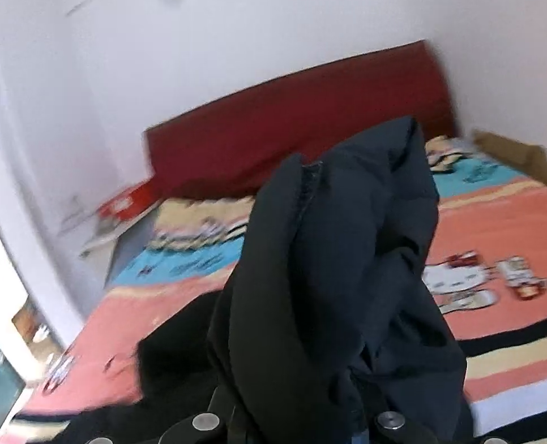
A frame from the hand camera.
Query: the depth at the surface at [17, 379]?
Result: 1.65 metres.
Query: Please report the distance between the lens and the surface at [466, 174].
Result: 1.03 metres.
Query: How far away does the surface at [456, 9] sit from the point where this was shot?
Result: 1.02 metres.
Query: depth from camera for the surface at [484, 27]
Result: 0.89 metres.
